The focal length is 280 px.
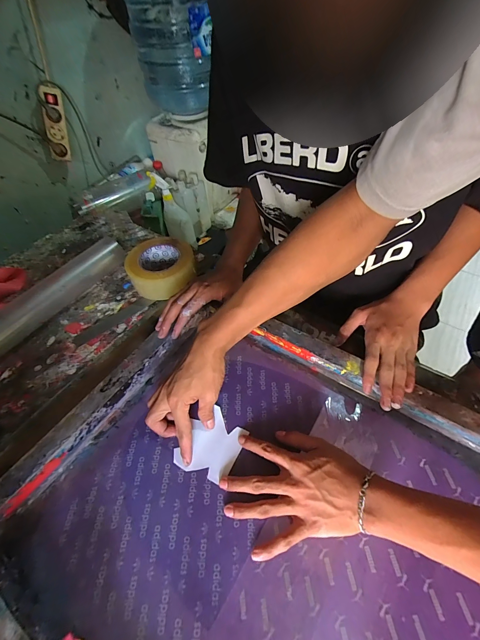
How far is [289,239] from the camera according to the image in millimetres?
321

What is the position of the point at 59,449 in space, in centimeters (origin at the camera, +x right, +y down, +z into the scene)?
(-21.9, 15.6, 33.8)

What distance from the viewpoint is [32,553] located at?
0.30m

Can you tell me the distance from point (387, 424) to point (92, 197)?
87.0 cm

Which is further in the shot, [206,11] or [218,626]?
[206,11]

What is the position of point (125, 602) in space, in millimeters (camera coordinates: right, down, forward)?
(-116, 286, 284)

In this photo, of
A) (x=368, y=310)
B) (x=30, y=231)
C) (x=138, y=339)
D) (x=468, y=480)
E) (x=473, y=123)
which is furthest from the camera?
(x=30, y=231)

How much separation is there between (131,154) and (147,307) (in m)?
0.71

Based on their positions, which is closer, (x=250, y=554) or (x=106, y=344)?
(x=250, y=554)

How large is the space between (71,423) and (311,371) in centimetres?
34.2

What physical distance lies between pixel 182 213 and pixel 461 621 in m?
0.95

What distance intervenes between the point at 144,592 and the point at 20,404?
0.30 metres

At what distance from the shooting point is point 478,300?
118.7 centimetres

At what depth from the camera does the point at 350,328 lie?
44.8 centimetres

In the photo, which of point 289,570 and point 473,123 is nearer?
point 473,123

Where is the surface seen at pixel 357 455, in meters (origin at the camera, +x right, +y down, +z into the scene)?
(0.152, 0.177, 0.364)

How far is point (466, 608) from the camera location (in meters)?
0.28

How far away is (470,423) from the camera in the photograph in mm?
346

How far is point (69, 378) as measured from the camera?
43.7 centimetres

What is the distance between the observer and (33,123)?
0.67 m

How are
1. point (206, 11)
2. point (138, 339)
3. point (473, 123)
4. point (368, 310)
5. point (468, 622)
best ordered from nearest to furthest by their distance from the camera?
point (473, 123) < point (468, 622) < point (368, 310) < point (138, 339) < point (206, 11)

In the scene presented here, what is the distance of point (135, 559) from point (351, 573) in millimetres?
231

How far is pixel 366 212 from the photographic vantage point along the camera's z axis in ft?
0.94
